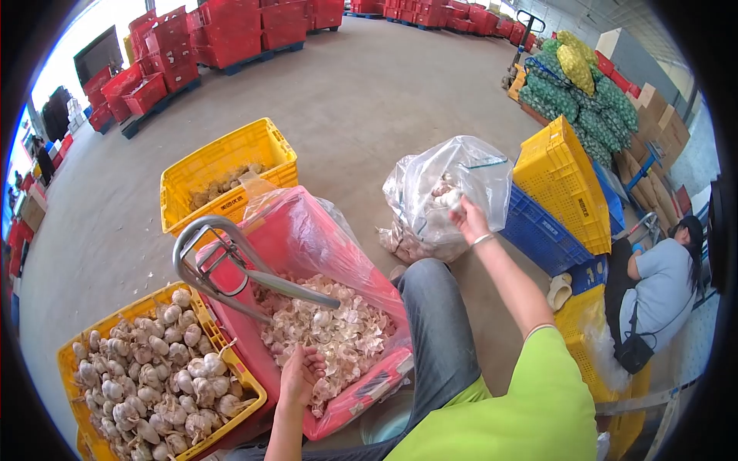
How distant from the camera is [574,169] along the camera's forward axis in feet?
1.98

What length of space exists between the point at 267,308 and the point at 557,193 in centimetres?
122.6

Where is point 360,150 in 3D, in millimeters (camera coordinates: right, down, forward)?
(-37, -501, 1365)

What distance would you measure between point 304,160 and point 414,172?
0.92 meters

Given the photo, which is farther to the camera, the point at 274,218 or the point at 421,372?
the point at 274,218

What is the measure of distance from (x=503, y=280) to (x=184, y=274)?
546 mm

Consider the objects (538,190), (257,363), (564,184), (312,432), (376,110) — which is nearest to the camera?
(312,432)

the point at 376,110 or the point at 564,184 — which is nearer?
the point at 564,184

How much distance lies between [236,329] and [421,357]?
0.47 meters

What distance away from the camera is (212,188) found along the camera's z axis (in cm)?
100.3

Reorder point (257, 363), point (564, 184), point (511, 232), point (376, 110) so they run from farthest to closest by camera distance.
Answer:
point (376, 110), point (511, 232), point (564, 184), point (257, 363)

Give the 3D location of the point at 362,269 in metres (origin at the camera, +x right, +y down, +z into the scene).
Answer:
(-0.011, 0.093, 0.618)

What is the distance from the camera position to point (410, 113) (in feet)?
5.10

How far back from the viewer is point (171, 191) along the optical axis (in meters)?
0.79

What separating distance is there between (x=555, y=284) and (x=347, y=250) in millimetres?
1143

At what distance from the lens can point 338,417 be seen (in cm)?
42.1

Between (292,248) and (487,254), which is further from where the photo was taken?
(292,248)

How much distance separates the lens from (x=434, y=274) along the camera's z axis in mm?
431

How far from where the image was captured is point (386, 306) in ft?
2.32

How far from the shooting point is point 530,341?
0.913ft

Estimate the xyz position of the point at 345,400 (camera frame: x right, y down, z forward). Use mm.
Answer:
(-50, 393, 455)

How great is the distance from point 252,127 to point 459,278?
118.4 cm

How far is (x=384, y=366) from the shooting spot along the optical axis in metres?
0.52
